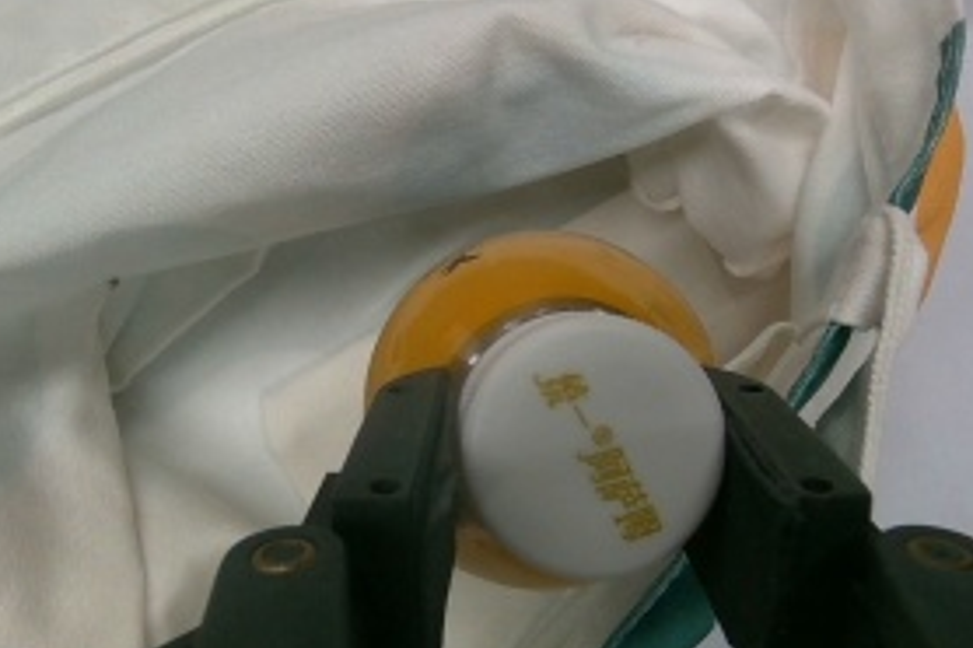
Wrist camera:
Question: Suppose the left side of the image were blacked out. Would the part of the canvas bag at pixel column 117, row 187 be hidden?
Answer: Yes

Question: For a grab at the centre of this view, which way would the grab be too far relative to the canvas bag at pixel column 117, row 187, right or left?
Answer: Right

